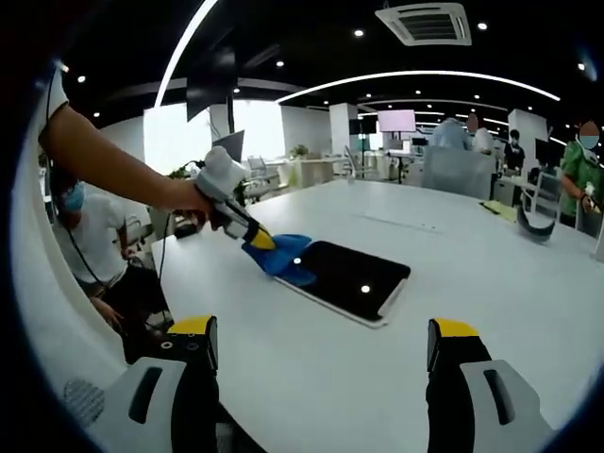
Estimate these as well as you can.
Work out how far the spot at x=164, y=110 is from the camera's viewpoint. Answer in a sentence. Looking through the camera, the spot at x=164, y=110 is about 275.8 cm away.
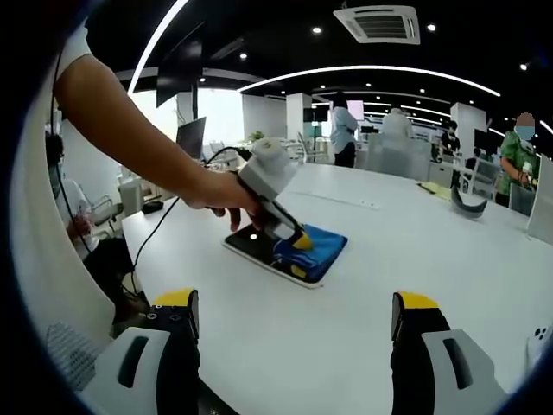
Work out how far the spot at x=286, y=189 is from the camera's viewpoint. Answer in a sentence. Looking through the camera, the spot at x=286, y=189 is about 71.5 cm away.
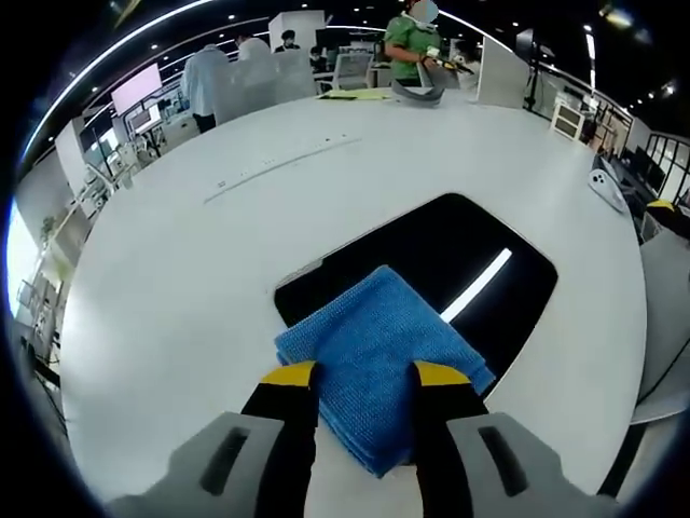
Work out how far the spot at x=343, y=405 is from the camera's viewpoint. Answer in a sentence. Looking through the camera, the spot at x=343, y=405 is about 10.1 cm away.
